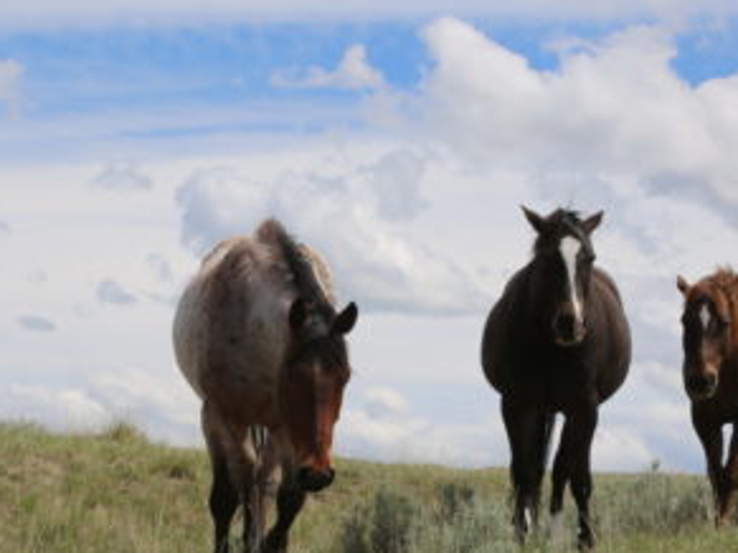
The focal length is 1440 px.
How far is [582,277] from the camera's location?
10.1 metres

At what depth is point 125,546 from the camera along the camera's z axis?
1283cm

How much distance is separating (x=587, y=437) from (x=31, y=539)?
5634mm

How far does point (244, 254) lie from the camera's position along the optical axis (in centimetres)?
967

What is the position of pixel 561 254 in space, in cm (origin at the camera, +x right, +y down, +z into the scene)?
(134, -15, 1010)

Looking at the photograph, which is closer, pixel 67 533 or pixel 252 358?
pixel 252 358

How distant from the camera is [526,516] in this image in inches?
434

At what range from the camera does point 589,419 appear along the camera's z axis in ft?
36.1

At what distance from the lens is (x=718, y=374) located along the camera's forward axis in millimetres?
13072

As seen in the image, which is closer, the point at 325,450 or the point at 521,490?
the point at 325,450

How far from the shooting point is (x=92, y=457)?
1618 cm

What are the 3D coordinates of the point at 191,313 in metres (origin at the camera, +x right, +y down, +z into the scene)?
(-1.23, 0.26, 9.94)

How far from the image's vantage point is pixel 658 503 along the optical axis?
13.5m

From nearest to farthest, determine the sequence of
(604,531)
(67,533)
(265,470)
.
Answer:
1. (265,470)
2. (604,531)
3. (67,533)

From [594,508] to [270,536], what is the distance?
4637mm

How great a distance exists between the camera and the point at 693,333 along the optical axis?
12691 mm

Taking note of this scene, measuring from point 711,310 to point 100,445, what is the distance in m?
7.56

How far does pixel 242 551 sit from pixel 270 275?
2226mm

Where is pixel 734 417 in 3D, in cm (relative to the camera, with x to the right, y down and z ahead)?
(336, 130, 1338)

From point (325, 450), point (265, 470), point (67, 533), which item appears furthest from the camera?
point (67, 533)

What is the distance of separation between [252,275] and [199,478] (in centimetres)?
713

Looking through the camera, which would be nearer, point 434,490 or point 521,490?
point 521,490

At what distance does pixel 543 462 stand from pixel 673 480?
5818 millimetres
